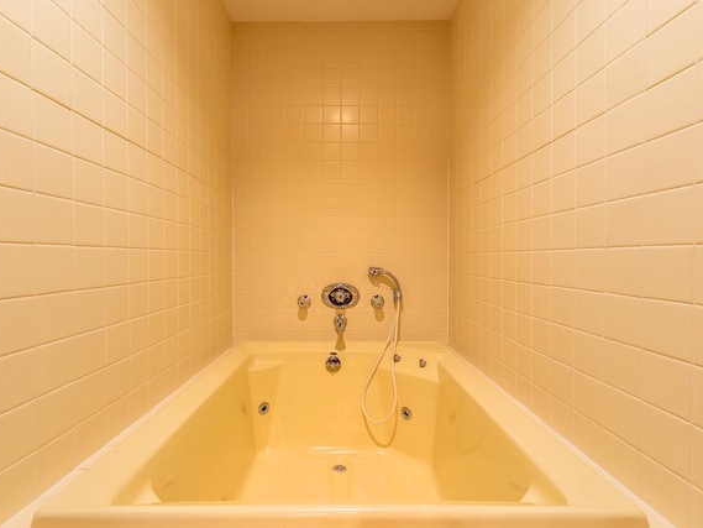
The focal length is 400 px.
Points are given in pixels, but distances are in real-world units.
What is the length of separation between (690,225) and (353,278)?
4.79ft

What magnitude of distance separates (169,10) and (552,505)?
1.60 metres

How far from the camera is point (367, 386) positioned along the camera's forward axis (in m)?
1.81

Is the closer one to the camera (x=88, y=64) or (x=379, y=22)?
(x=88, y=64)

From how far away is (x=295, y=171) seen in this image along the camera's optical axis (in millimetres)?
1981

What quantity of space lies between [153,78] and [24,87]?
0.52 meters

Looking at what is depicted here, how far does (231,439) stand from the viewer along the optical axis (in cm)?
137

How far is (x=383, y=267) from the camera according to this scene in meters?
1.99

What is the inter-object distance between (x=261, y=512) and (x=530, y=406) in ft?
2.64

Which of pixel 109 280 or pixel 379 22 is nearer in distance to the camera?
pixel 109 280

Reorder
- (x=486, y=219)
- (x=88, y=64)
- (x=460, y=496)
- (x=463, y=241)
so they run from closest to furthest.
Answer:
(x=88, y=64) < (x=460, y=496) < (x=486, y=219) < (x=463, y=241)

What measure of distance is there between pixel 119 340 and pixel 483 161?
1325 mm

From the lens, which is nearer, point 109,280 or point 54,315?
point 54,315

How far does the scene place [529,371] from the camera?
1.14 metres

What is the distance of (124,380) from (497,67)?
1477mm

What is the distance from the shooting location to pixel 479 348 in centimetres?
155

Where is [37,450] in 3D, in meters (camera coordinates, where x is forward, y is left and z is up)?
(0.68, 0.55, -0.33)

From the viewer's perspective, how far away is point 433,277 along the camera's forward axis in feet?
6.58

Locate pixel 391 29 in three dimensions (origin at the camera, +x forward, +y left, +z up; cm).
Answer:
(199, -19, 116)

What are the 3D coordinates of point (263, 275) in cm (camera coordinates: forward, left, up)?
(198, 44, -6)

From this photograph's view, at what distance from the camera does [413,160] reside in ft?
6.57

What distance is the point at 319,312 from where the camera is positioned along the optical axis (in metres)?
1.99

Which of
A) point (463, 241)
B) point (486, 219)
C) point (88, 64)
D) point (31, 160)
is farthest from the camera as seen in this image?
point (463, 241)
